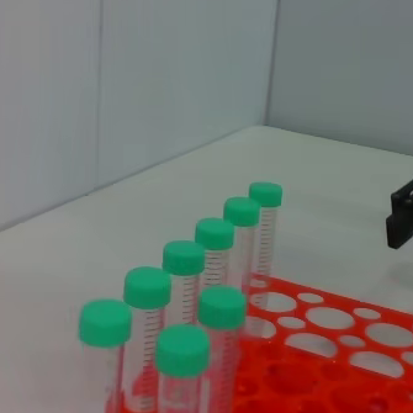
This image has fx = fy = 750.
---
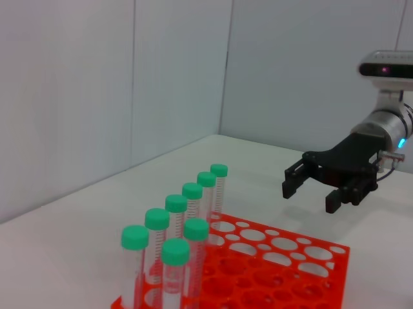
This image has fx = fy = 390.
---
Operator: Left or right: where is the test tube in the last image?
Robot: left
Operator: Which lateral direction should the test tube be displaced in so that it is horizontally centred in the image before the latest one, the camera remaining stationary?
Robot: right
